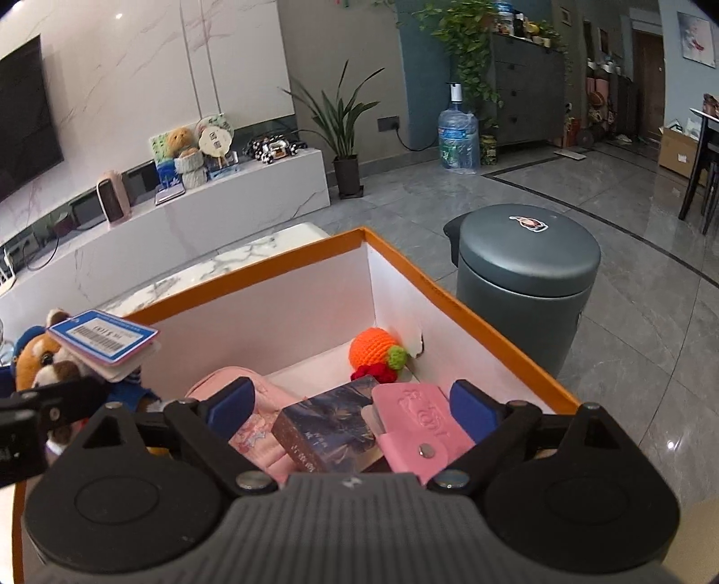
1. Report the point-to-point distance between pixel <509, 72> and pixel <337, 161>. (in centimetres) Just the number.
144
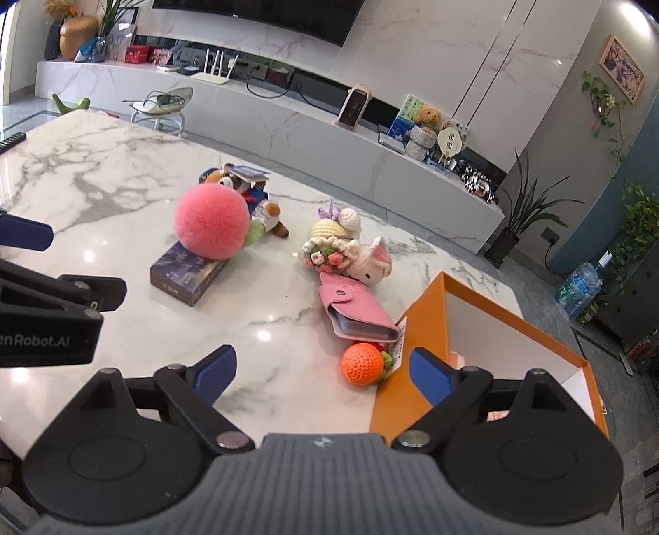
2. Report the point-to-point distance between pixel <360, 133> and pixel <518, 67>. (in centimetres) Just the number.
102
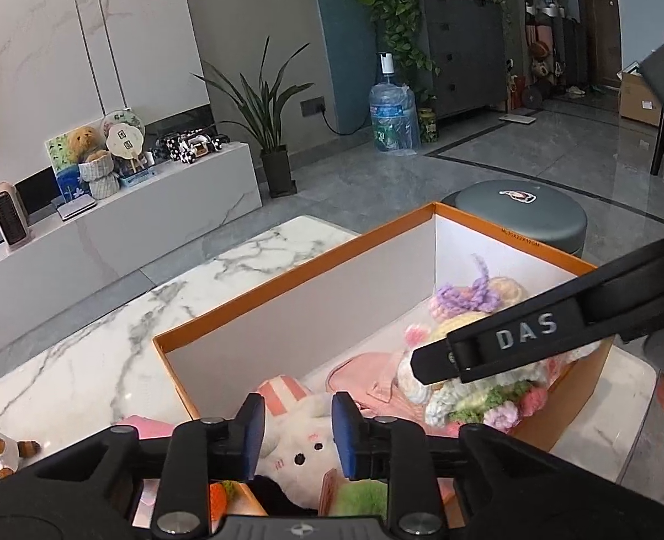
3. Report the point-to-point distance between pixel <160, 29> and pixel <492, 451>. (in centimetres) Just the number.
187
